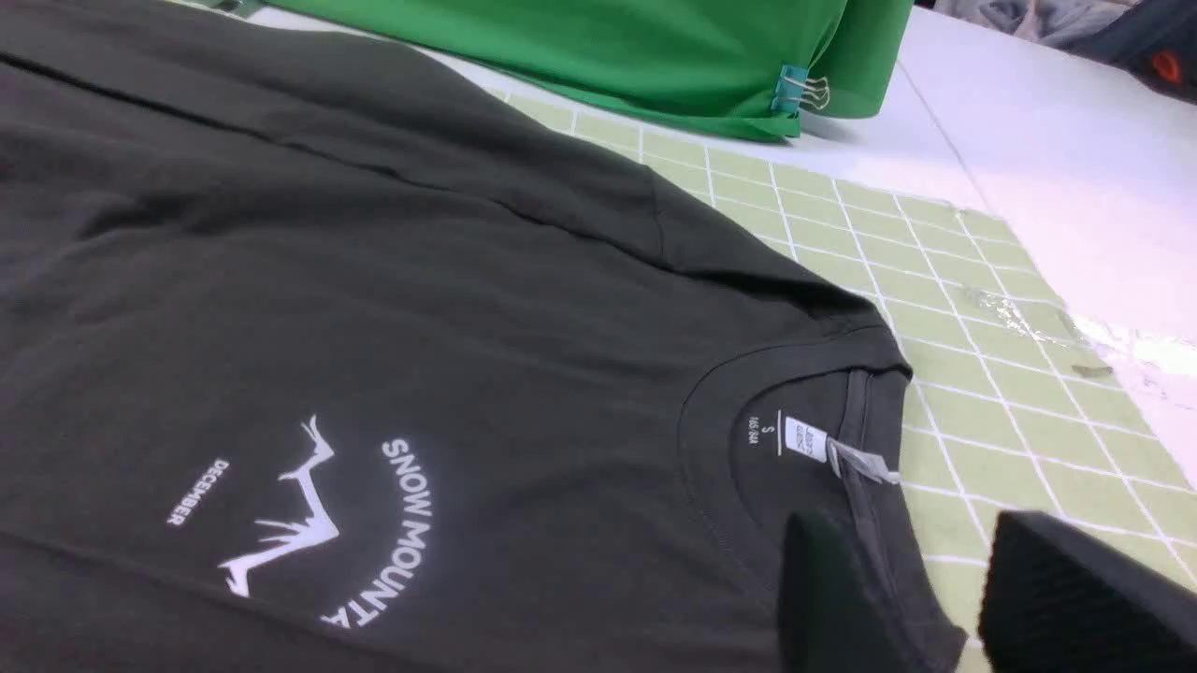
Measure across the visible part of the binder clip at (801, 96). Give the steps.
True span ≈ 3.4 cm
Opposite edges: (797, 115), (807, 70)
Span in the image = √((807 - 797)² + (115 - 70)²) = 46 px
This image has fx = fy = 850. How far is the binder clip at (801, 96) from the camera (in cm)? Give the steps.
Depth = focal length × true span / span in the image = 850 × 3.4 / 46 = 62.8 cm
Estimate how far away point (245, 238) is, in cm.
38.2
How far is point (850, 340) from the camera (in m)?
0.45
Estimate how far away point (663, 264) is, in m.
0.46
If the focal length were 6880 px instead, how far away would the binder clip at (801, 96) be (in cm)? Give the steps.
Depth = focal length × true span / span in the image = 6880 × 3.4 / 46 = 508.5 cm
